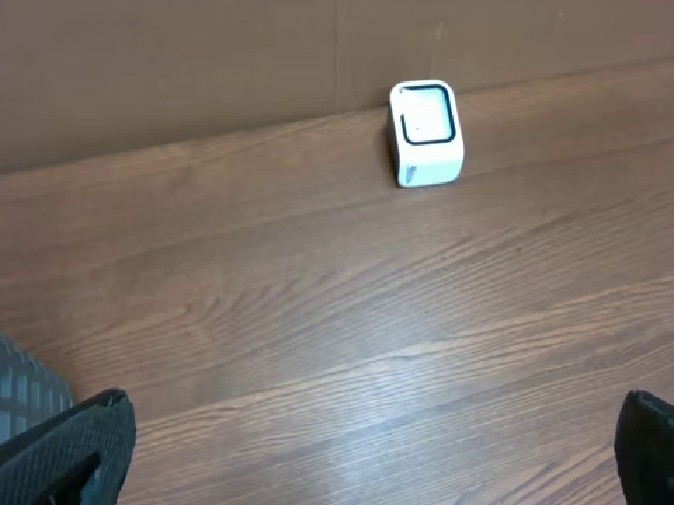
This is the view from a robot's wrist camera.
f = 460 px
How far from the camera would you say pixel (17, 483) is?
Around 2.6 inches.
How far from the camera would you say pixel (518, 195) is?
Around 25.1 inches.
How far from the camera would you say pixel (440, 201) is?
Around 24.8 inches.
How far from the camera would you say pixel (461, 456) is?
Around 18.9 inches.
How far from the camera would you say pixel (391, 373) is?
Around 20.5 inches.
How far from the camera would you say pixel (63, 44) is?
Around 20.9 inches.
